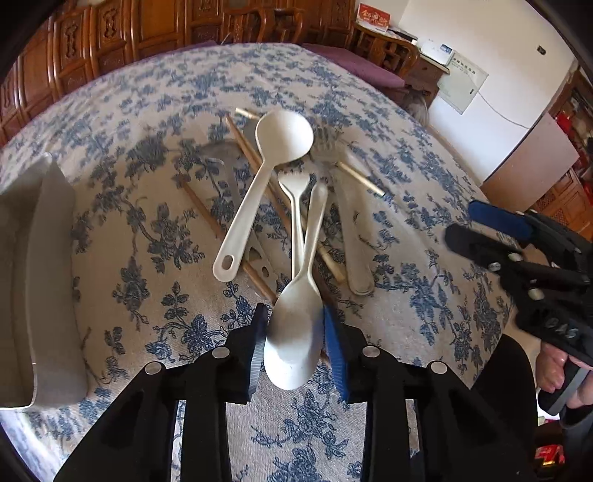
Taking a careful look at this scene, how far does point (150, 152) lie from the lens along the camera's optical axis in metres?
0.178

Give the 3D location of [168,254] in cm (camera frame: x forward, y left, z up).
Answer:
(14.1, 8.9, -0.2)

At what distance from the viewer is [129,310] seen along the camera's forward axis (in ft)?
0.385

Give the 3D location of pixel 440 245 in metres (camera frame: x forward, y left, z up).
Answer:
(0.195, -0.144, 0.007)

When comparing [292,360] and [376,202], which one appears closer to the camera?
[292,360]

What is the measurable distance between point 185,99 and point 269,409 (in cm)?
35.2

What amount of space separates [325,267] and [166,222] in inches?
4.88

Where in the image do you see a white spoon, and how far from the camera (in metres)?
(296, 329), 0.112 metres

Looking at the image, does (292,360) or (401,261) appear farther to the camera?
(401,261)

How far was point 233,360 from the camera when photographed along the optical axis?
7.4 centimetres

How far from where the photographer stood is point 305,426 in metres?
0.108

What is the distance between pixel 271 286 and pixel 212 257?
0.147 feet

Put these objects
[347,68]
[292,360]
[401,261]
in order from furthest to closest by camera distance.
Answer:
[347,68] > [401,261] > [292,360]

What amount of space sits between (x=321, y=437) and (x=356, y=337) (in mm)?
82

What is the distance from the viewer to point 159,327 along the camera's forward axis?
0.386 ft

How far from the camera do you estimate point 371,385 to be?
6.3cm

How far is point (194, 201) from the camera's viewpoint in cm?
16.3

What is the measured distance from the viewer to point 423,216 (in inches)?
8.17
